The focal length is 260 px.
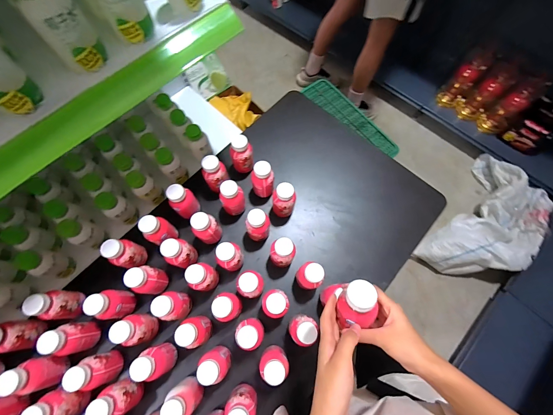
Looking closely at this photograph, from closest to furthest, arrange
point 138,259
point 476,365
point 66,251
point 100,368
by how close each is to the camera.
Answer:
point 100,368, point 138,259, point 66,251, point 476,365

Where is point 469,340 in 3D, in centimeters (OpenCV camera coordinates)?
(98.4, 67.7, 133.7)

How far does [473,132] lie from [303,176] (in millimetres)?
1580

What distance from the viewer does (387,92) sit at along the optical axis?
6.078 feet

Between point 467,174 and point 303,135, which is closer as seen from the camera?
point 303,135

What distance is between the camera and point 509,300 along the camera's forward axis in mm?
1313

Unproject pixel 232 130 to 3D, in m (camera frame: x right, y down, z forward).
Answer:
(-0.140, -0.243, 0.829)

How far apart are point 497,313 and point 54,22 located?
74.16 inches

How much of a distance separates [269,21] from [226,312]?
2.418 m

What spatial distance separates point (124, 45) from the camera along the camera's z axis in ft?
1.339

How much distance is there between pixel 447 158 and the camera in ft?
5.343

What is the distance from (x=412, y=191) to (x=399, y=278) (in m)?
0.747

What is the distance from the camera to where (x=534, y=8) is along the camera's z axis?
52.09 inches

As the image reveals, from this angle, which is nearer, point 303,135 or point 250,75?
point 303,135

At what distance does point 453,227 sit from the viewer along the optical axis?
4.505 feet

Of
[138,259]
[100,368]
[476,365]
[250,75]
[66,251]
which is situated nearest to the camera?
[100,368]

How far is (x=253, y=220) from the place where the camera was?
59.2 centimetres

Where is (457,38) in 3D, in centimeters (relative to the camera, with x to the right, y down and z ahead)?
(111.9, -104.2, 161.6)

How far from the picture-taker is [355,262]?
694 mm

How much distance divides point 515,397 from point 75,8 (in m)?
1.976

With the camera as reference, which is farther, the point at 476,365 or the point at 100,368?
the point at 476,365

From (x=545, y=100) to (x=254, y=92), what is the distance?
184.9 centimetres

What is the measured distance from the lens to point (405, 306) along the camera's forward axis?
51.78 inches
